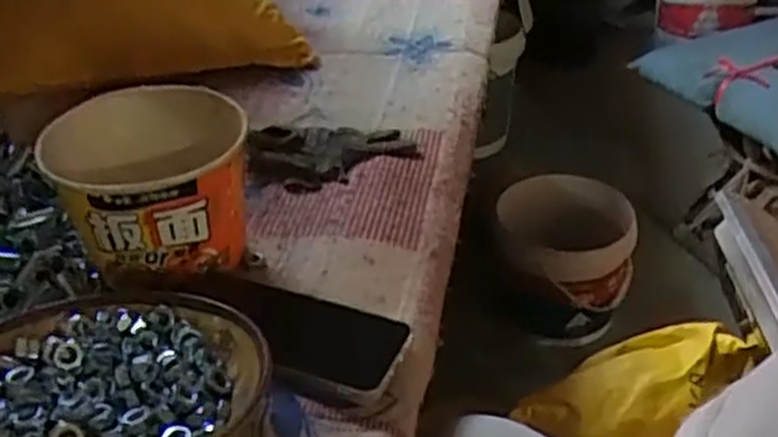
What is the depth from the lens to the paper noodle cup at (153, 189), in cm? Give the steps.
Edge pixels: (34, 159), (244, 159)
Physical size across the view: about 15.6 cm
Size in pixels = 244 - 34 = 210 px
Focal length: about 800 px
Depth = focal length * physical size / size in pixels = 800 * 15.6 / 210 = 59.4 cm
